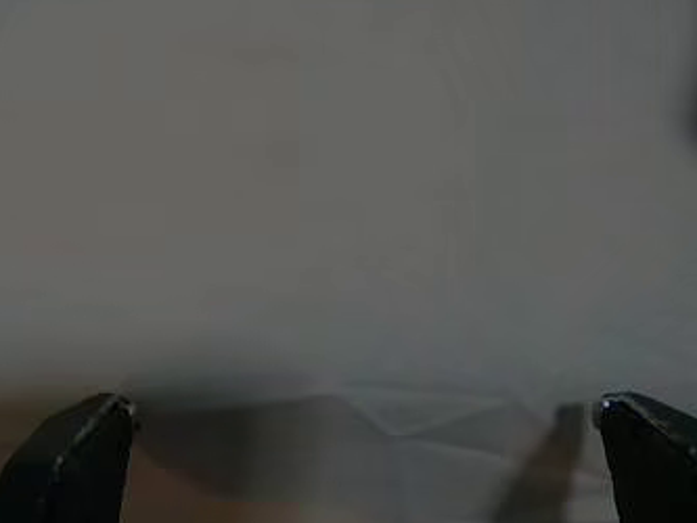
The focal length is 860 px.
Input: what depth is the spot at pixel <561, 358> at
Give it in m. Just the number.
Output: 0.120
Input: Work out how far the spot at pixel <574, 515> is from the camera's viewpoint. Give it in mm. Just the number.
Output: 126
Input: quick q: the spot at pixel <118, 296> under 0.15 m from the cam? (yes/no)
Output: yes
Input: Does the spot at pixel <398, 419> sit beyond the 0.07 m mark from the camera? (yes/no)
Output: yes
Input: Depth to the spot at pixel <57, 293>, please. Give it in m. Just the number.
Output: 0.111
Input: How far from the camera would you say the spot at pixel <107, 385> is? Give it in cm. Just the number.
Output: 11.4
